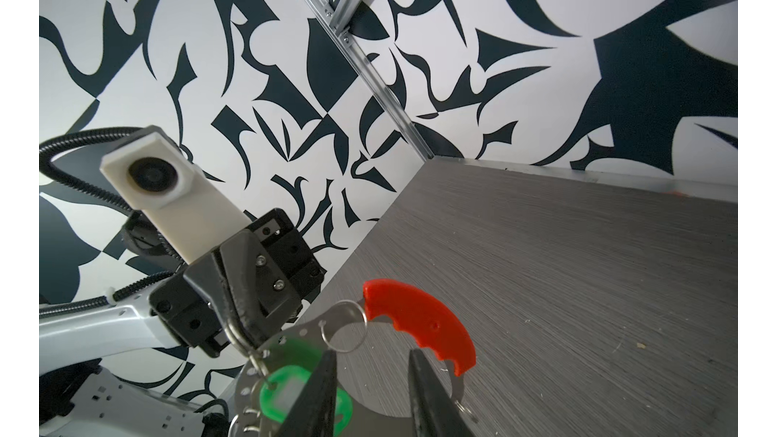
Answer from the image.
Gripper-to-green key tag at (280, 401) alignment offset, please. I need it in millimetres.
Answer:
Left by 40 mm, then down by 21 mm.
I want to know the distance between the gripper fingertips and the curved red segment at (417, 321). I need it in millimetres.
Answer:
30 mm.
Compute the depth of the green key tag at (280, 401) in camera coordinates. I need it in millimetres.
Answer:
102 mm.
